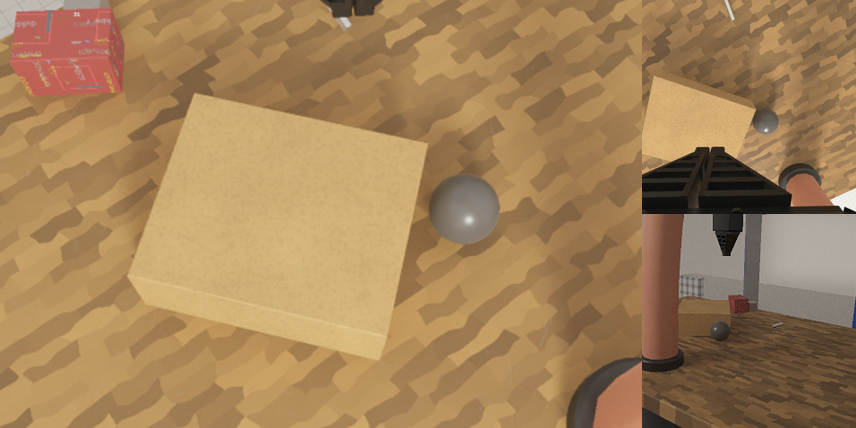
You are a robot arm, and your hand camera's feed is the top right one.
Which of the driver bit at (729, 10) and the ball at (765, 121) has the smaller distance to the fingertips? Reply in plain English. Go with the ball.
